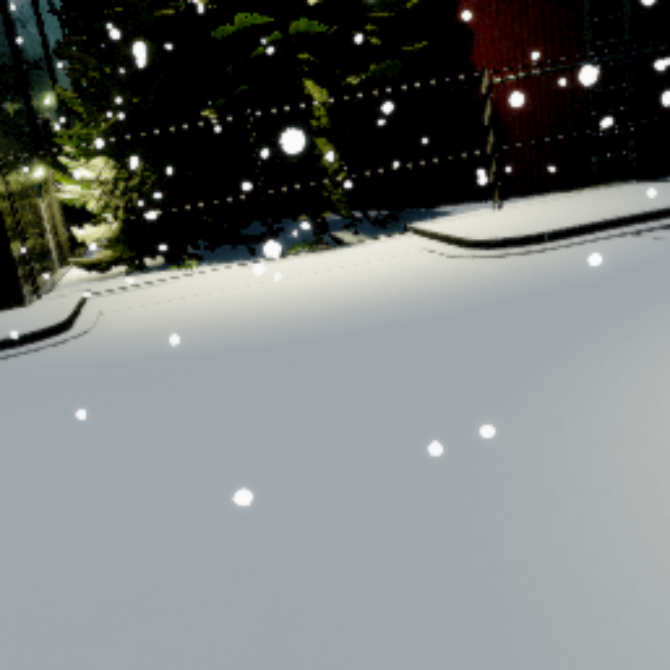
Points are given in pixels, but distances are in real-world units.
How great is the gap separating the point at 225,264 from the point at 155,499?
13.6 m

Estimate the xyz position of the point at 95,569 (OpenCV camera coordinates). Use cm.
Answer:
(-158, 156, 526)

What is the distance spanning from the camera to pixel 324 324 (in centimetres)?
1176

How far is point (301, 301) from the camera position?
45.6 feet

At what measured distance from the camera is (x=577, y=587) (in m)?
4.25

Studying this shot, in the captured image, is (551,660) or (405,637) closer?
(551,660)

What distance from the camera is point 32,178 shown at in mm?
22987

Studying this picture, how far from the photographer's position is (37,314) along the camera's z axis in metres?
15.7

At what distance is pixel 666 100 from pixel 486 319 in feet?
11.2

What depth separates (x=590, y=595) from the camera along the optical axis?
4166 millimetres

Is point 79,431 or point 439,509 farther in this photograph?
point 79,431

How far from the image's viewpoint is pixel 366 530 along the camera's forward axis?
5.23 meters

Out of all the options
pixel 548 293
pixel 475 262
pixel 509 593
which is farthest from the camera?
pixel 475 262

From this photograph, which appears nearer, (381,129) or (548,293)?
(548,293)

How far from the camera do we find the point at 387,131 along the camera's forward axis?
70.4 ft

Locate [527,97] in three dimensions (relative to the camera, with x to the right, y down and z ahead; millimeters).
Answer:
(4772, -5787, 22193)

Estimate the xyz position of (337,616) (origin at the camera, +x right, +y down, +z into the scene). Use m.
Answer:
(0.01, 1.51, 4.28)

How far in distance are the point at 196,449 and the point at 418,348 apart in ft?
10.7

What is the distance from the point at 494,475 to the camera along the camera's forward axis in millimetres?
5818

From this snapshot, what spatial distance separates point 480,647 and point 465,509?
4.95 ft

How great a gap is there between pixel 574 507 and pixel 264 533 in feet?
6.51

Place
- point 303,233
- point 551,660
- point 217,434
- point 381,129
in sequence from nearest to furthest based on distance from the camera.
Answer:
point 551,660
point 217,434
point 381,129
point 303,233

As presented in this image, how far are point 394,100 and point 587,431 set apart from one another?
14538mm
